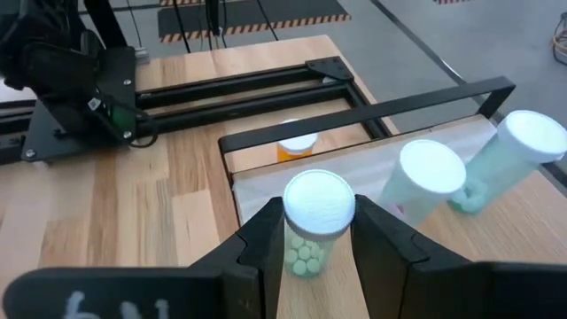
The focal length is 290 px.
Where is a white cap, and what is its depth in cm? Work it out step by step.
Position in the image: (317, 193)
Edges: (319, 169), (319, 241)
Apparent span = 241 - 169 = 72 px
Physical span ~ 2.5 cm
Depth = focal length * physical span / apparent span = 290 * 2.5 / 72 = 10.1 cm
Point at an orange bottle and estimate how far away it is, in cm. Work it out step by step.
Position in the image: (294, 147)
Edges: (277, 152), (314, 143)
Apparent span = sqrt((314 - 277)**2 + (152 - 143)**2) = 38 px
Physical span ~ 4.2 cm
Depth = focal length * physical span / apparent span = 290 * 4.2 / 38 = 32.1 cm
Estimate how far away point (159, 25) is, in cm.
209.8
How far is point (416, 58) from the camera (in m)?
1.969
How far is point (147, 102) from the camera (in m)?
0.399
